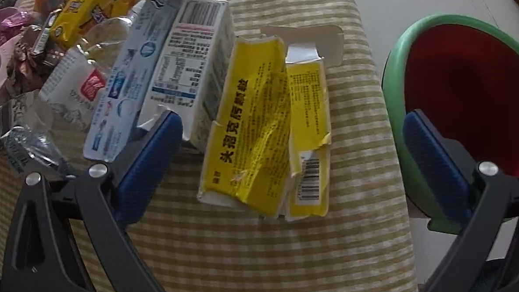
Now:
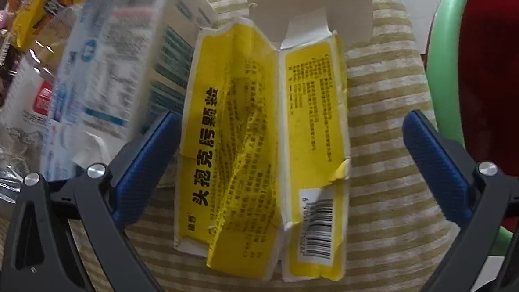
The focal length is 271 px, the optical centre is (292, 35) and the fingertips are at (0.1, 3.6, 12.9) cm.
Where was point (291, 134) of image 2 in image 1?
[293, 116]
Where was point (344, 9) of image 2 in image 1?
[327, 42]
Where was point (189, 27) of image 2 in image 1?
[226, 43]
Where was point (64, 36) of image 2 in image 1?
[118, 38]
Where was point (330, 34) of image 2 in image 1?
[320, 58]
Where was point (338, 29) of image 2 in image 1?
[324, 55]
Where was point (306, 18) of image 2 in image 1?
[301, 46]
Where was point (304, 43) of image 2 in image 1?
[301, 61]
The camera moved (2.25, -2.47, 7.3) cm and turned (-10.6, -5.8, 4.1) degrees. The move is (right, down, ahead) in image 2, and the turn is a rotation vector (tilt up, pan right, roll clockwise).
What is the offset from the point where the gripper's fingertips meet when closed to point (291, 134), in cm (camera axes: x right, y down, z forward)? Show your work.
In image 1: (293, 116)
Lens distortion: small
Without the rotation = (293, 116) rotated by (10.6, 5.8, -4.1) degrees = (324, 63)
Shift in y = 63 − 134 = -71 px
Pixels from centre = 63 − 35 = 28 px
Depth = (focal length × move down − pixels from centre × move ahead) / shift = (271 × (-2.47) − 28 × 7.3) / (-71) = (-669.37 − 204.4) / (-71) = -873.77 / (-71) = 12.3 cm
Right of the camera ≈ 0.0 cm
Down from the camera ≈ 4.7 cm
Offset = (right, down, depth) − fingertips = (0.0, 4.7, 12.3) − (0.1, 3.6, 12.9) = (-0.1, 1.1, -0.6) cm
Is that point where the fingertips would close? yes
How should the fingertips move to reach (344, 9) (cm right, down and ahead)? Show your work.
In image 1: (327, 42)
Lens distortion: small
Without the rotation = (327, 42) rotated by (10.6, 5.8, -4.1) degrees = (355, -12)
Shift in y = -12 − 9 = -21 px
Pixels from centre = -12 − 35 = -47 px
Depth = (focal length × move down − pixels from centre × move ahead) / shift = (271 × (-2.47) − (-47) × 7.3) / (-21) = (-669.37 − (-343.1)) / (-21) = -326.27 / (-21) = 15.5 cm
Right of the camera = (x − centre x) × depth / focal length = (344 − 292) × 15.5 / 271 = 3.0 cm
Down from the camera = (y − centre y) × depth / focal length = (9 − 35) × 15.5 / 271 = -1.5 cm
Offset = (right, down, depth) − fingertips = (3.0, -1.5, 15.5) − (0.1, 3.6, 12.9) = (2.9, -5.1, 2.6) cm
Is that point where the fingertips would close? no
